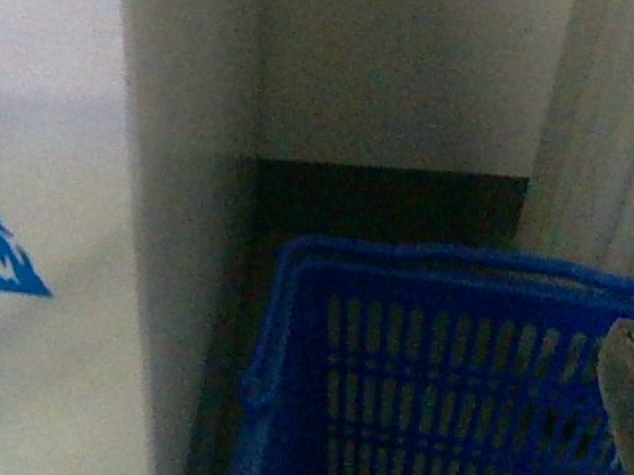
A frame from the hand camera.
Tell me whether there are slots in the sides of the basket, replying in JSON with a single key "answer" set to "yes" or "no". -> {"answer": "yes"}
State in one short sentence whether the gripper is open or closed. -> It can't be told from this photo, as too little of the gripper is visible.
Roughly how far is the spot at (613, 215) from the spot at (499, 316) in the actual scene? Measure in inches. Say it as you would aloud. -> Eight inches.
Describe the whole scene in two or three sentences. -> A blue plastic basket with slotted sides sits in a dim space beside a pale upright panel. Behind it is a plain light-coloured surface with a dark band along its bottom. A blue marking shows at the left edge, and part of a pale object pokes in at the right edge.
